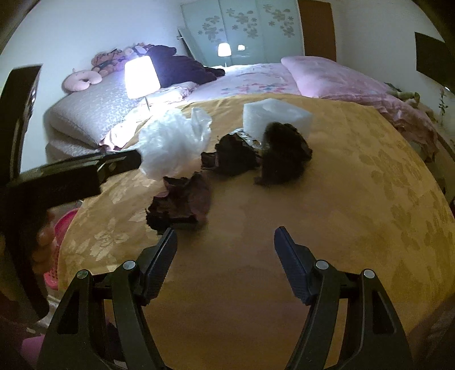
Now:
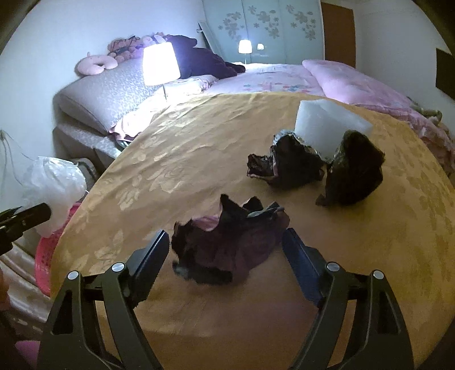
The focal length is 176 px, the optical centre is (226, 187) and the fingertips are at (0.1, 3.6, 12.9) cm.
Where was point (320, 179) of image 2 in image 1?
[259, 165]
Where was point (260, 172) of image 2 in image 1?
[208, 165]
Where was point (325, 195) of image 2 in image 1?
[262, 176]
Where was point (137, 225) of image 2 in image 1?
[125, 212]
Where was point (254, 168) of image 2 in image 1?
[204, 162]
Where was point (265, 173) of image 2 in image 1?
[211, 165]
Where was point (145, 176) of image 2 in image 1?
[130, 177]
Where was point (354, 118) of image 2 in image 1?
[296, 112]
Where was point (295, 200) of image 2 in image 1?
[237, 183]
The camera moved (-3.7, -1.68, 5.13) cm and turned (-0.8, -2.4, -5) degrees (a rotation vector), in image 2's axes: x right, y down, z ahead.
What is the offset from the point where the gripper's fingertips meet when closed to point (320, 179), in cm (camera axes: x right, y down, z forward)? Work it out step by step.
Match in image 1: (259, 165)
Lens distortion: too large to triangulate
Depth ≈ 14.3 cm
Right of the camera ≈ 8.6 cm
Down from the camera ≈ -0.7 cm
Offset = (right, down, depth) - fingertips = (8.6, -0.7, 14.3) - (0.1, 3.6, 12.9) = (8.5, -4.3, 1.4) cm
Would the fingertips close on that exact spot? no
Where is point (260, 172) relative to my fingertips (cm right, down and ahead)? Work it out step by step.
Match in image 1: (208, 165)
Lens distortion: small
Without the rotation = (208, 165) rotated by (0.8, 2.4, 5) degrees = (217, 161)
Disparity in x = 217 - 260 = -43 px
Pixels from centre = 217 - 226 = -9 px
Depth = (focal length * move right - pixels from centre * move ahead) / disparity = (176 * (-3.7) - (-9) * 5.13) / (-43) = (-651.2 - (-46.17)) / (-43) = -605.03 / (-43) = 14.1 cm
Right of the camera = (x - centre x) * depth / focal length = (260 - 226) * 14.1 / 176 = 2.7 cm
Down from the camera = (y - centre y) * depth / focal length = (172 - 187) * 14.1 / 176 = -1.2 cm
Offset = (right, down, depth) - fingertips = (2.7, -1.2, 14.1) - (0.1, 3.6, 12.9) = (2.6, -4.8, 1.2) cm
Would the fingertips close on that exact spot? no
